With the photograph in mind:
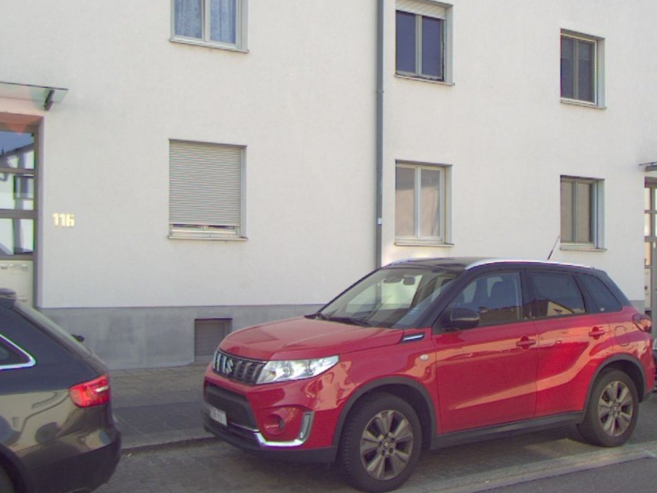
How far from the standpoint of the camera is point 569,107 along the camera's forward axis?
14.1 metres

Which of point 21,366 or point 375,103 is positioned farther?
point 375,103

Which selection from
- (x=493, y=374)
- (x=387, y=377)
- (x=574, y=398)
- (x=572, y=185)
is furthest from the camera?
(x=572, y=185)

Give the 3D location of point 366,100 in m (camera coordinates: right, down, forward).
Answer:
(0.63, -2.32, 11.98)

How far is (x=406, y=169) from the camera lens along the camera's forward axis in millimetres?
12540

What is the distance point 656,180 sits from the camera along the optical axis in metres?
16.2

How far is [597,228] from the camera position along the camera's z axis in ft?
47.6

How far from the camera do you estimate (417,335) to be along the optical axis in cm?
518

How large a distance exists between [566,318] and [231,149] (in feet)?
20.9

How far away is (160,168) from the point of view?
33.9ft

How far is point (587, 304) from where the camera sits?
6.26 metres

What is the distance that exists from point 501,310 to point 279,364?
2.01 meters

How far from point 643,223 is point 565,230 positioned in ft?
8.95

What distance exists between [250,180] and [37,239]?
3163mm

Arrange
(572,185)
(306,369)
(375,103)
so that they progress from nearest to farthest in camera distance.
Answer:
(306,369), (375,103), (572,185)

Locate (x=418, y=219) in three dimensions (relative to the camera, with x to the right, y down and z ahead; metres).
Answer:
(1.58, -0.45, 12.62)

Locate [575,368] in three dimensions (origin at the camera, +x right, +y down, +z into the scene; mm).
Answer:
(2077, 985, 6016)

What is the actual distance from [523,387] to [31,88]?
7.41 meters

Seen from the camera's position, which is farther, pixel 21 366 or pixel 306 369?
pixel 306 369

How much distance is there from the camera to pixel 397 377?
516 cm

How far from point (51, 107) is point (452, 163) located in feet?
22.0

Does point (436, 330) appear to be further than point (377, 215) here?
No

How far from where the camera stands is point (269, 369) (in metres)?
5.05
